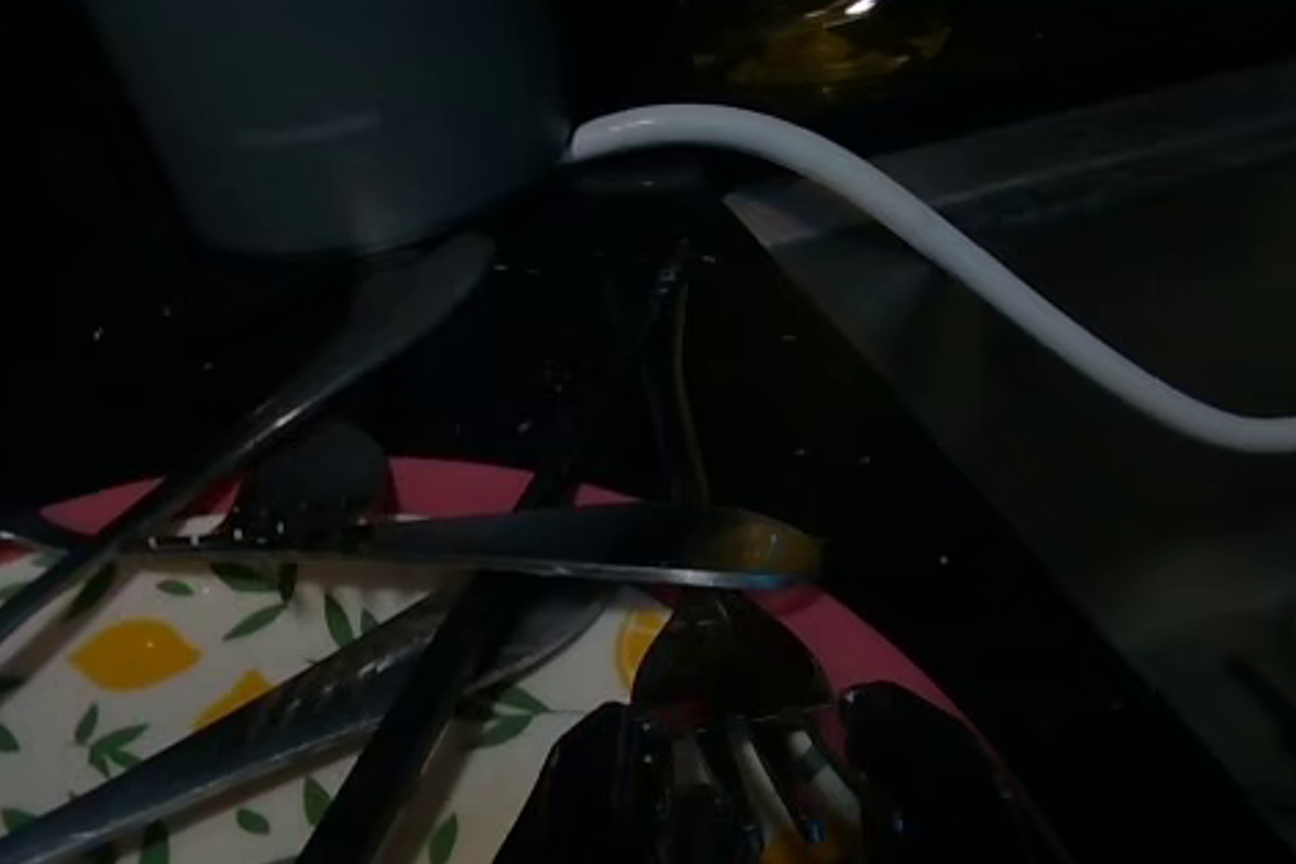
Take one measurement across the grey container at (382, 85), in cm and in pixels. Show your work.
Real span ≈ 10.2 cm
Endpoints: (125, 85), (557, 85)
Span in pixels = 557 - 125 = 432 px
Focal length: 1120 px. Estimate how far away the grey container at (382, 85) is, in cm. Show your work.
Distance = focal length · real span / span in pixels = 1120 · 10.2 / 432 = 26.4 cm
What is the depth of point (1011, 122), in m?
0.323
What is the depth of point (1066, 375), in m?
0.333
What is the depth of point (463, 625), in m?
0.140
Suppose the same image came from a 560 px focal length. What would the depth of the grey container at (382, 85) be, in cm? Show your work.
Distance = focal length · real span / span in pixels = 560 · 10.2 / 432 = 13.2 cm
